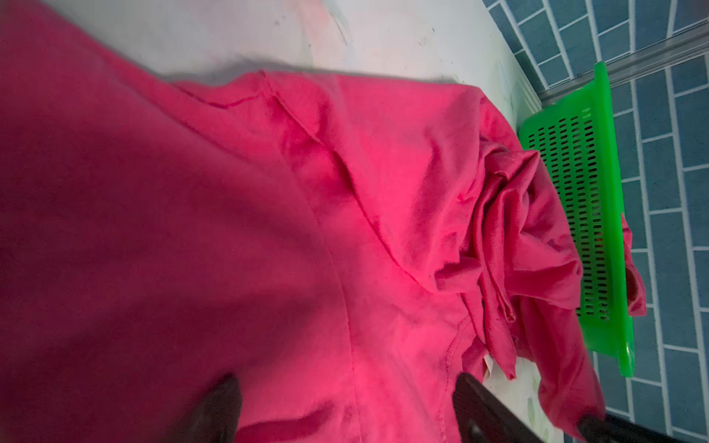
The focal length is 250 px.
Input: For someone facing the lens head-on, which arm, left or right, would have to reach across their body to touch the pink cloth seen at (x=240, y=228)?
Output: Left
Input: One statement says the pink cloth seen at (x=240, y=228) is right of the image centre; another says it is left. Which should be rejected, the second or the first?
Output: The first
